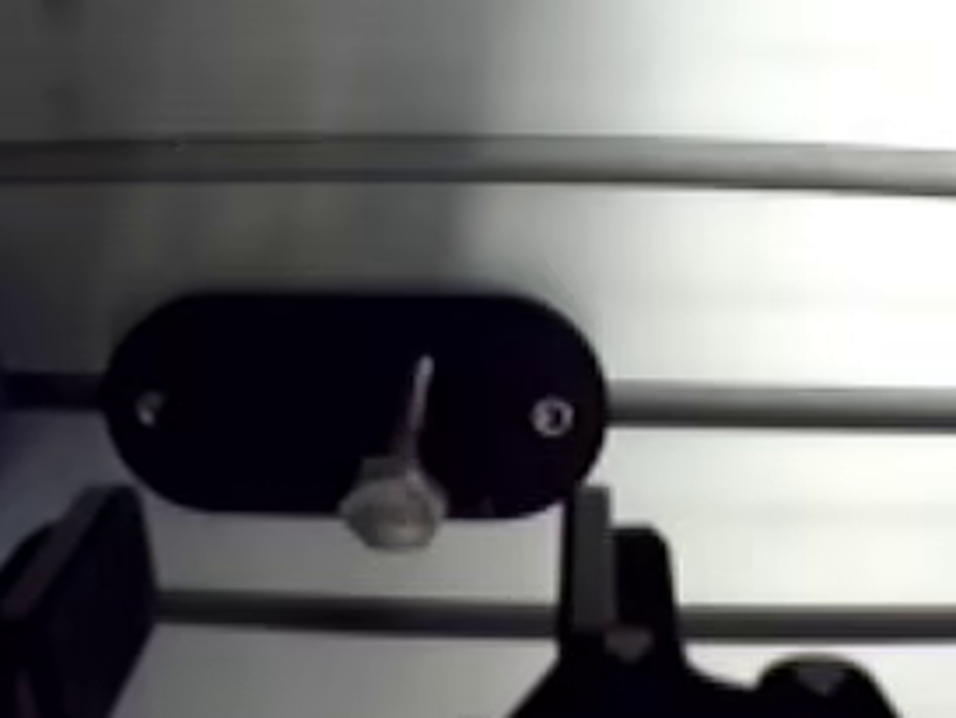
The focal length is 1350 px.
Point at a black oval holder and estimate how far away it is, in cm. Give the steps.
Location: (253, 394)
Edge pixels: (99, 401), (607, 407)
Size in the image = √((607 − 99)² + (407 − 401)²) = 508 px
Actual size ≈ 10.5 cm
Depth = focal length × actual size / size in the image = 1350 × 10.5 / 508 = 27.9 cm
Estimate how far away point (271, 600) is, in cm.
29.7
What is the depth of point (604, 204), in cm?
26.4
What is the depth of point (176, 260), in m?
0.268
